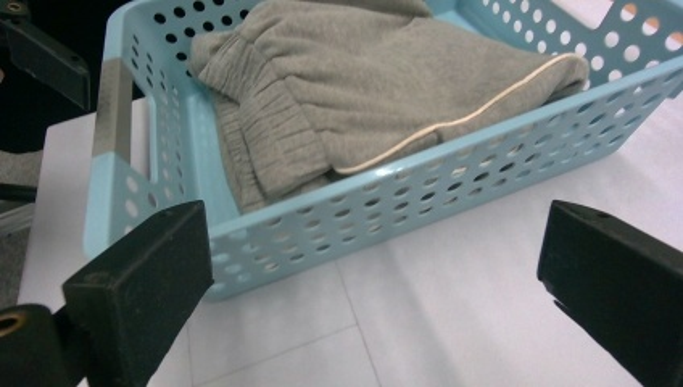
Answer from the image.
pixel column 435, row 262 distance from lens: 7.8 in
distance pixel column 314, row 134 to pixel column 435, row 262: 3.9 in
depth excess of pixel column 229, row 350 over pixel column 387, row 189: 1.3 in
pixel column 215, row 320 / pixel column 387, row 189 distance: 4.9 in
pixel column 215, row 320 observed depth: 7.8 in
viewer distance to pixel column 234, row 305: 7.9 in
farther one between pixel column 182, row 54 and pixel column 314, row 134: pixel column 182, row 54
